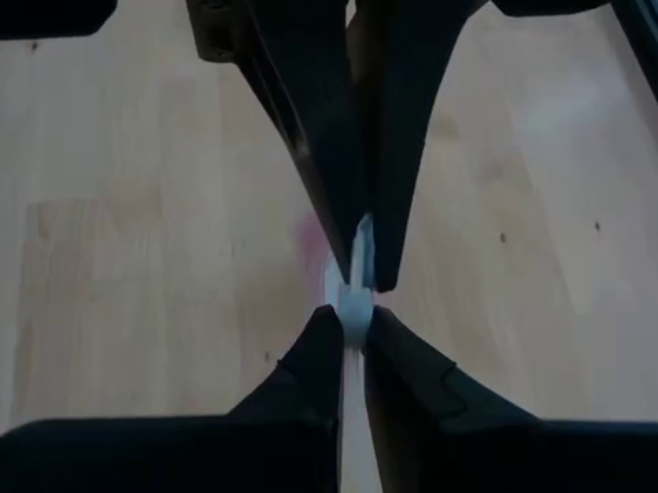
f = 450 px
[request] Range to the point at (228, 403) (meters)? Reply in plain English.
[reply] Measured from the camera, the point at (228, 403) is 0.249 meters away.
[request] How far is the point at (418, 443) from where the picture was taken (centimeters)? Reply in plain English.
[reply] Looking through the camera, the point at (418, 443) is about 6.4 centimeters away.
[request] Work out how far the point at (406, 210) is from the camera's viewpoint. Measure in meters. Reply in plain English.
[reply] Relative to the camera, the point at (406, 210) sits at a depth of 0.103 meters.
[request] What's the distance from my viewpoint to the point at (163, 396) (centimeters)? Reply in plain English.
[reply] The distance between the lens and the point at (163, 396) is 24.6 centimeters.
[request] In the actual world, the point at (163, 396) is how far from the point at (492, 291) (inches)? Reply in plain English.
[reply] The distance from the point at (163, 396) to the point at (492, 291) is 8.3 inches.
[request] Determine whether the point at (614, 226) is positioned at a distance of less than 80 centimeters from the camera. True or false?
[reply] True
